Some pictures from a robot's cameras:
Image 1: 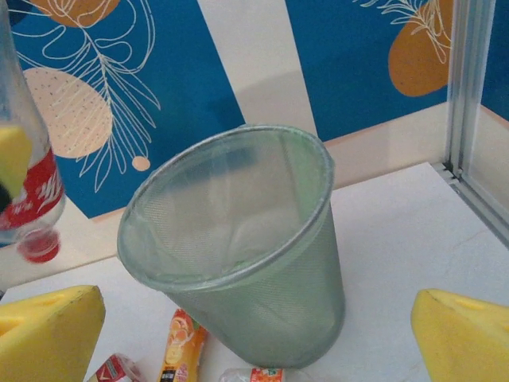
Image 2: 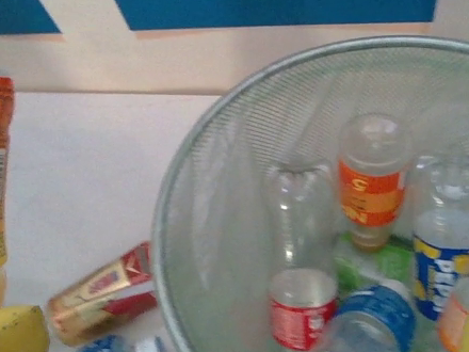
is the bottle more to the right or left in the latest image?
right
